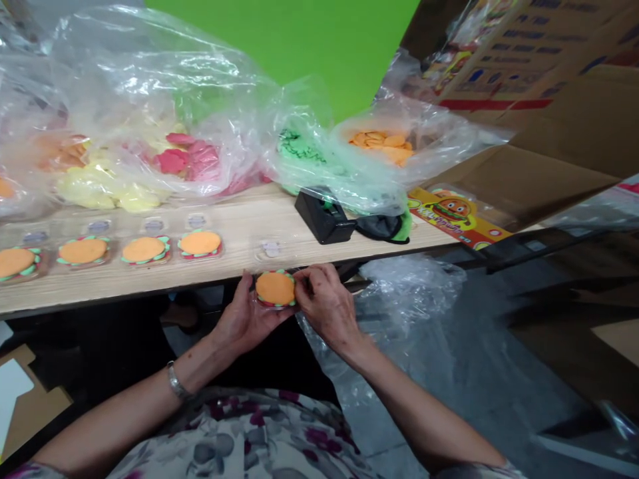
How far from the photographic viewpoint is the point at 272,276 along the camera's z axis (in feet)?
0.96

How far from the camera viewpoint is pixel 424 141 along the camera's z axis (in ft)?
2.31

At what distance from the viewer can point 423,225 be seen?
0.53 m

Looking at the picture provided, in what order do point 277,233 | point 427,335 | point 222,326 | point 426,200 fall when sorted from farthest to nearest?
1. point 427,335
2. point 426,200
3. point 277,233
4. point 222,326

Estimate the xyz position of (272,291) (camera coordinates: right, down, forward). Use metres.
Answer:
(-0.066, 0.098, 0.285)

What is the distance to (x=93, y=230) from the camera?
0.957 ft

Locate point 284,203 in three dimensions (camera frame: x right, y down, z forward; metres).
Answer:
(-0.079, -0.110, 0.469)

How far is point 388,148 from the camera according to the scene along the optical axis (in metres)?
0.71

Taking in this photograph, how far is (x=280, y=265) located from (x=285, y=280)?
0.05 m

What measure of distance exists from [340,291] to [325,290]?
0.02m

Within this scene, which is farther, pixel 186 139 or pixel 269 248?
pixel 186 139

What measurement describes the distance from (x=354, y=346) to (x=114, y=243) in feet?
1.38

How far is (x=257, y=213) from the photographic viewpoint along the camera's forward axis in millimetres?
424

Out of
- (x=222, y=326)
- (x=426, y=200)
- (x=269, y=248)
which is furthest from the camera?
(x=426, y=200)

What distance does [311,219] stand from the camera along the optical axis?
1.379ft

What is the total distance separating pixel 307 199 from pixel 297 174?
12.4 cm

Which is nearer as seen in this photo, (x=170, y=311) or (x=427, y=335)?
(x=170, y=311)

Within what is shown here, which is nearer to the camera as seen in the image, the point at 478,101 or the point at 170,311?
the point at 170,311

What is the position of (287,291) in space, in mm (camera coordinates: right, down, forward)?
(-46, 98, 295)

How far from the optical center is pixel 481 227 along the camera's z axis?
480 mm

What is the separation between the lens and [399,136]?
2.387 ft

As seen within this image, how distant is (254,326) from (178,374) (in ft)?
0.36

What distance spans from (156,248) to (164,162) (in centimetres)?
29.9
